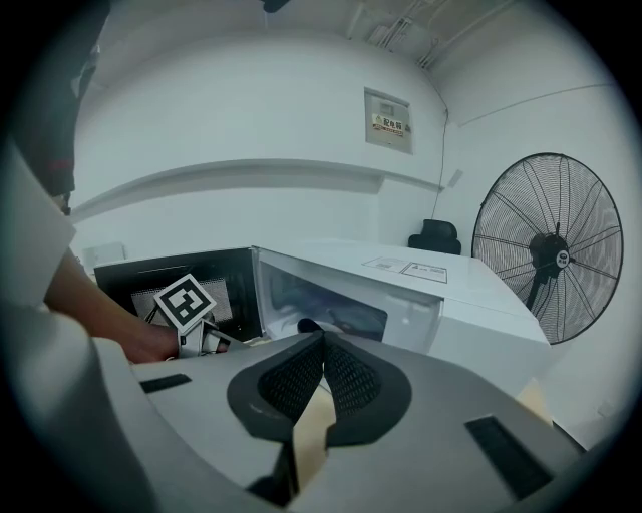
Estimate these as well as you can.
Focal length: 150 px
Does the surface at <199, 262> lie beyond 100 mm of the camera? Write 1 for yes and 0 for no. 1
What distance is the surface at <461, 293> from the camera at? 98 mm
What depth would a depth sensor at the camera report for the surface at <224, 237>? 1021 mm
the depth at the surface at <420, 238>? 1129 mm
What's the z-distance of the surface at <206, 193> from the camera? 914 mm
